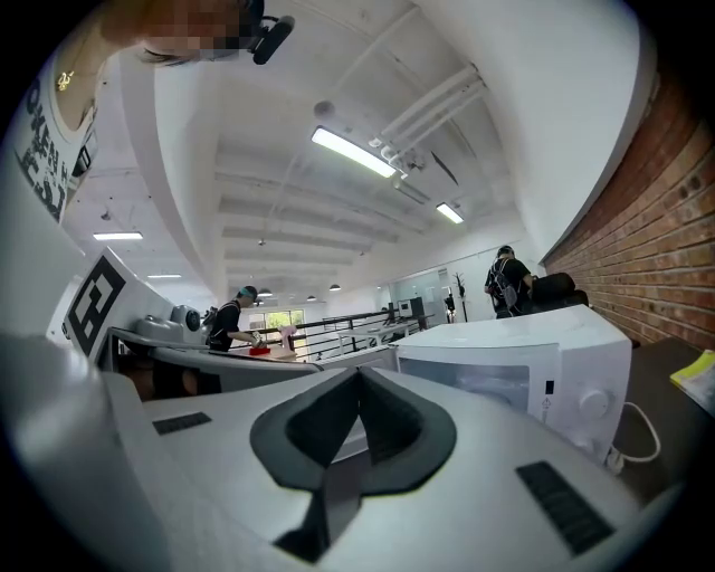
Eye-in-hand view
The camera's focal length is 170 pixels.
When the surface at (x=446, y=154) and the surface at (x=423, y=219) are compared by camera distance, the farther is the surface at (x=423, y=219).
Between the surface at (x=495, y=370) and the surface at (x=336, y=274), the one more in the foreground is the surface at (x=495, y=370).
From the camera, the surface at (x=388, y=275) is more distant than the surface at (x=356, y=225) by 2.4 feet.
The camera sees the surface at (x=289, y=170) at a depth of 6.3 feet.
